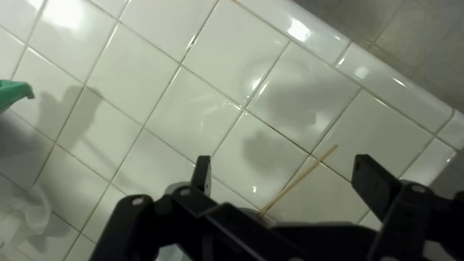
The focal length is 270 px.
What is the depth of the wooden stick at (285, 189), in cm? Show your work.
True size ≈ 14.9 cm
Edges: (258, 215), (336, 144)
Size in pixels = √((336 − 258)² + (215 − 144)²) = 105 px
Distance from the camera = focal length × true size / size in pixels = 270 × 14.9 / 105 = 38.3 cm
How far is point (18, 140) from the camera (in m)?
0.450
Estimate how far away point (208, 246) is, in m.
0.097
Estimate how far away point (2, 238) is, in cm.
48.0
